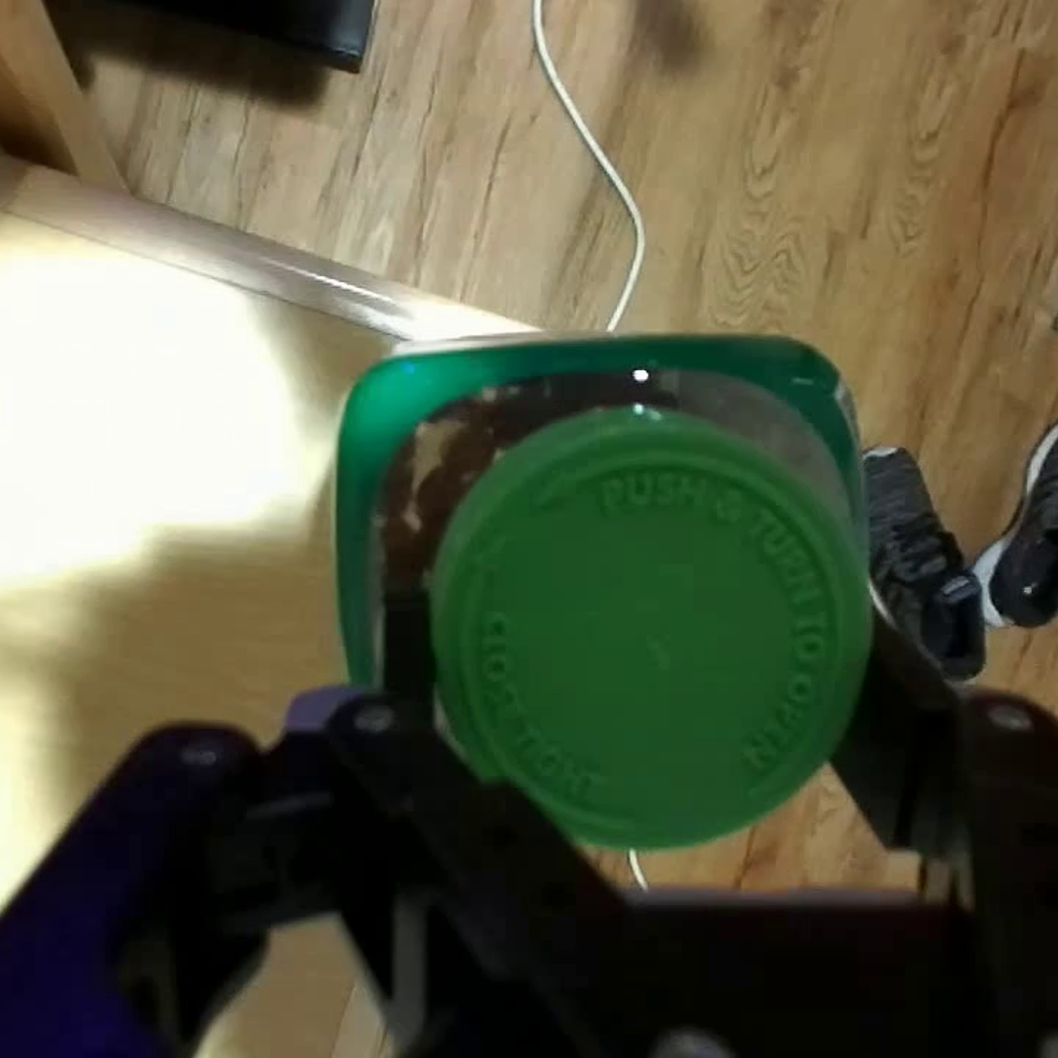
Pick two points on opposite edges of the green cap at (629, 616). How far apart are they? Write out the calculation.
Actual span ≈ 5.9 cm
Edge pixels: (462, 504), (830, 752)
Span in pixels = √((830 − 462)² + (752 − 504)²) = 444 px
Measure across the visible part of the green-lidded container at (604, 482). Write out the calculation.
Actual span ≈ 7.6 cm
Edge pixels: (602, 335), (602, 844)
Span in pixels = 844 − 335 = 509 px
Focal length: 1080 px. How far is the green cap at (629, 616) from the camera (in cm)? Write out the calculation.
Distance = focal length × actual span ÷ span in pixels = 1080 × 5.9 ÷ 444 = 14.4 cm
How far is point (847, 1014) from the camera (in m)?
0.083
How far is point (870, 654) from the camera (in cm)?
14.4
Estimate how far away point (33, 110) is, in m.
0.488
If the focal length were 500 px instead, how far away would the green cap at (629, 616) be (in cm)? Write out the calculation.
Distance = focal length × actual span ÷ span in pixels = 500 × 5.9 ÷ 444 = 6.6 cm
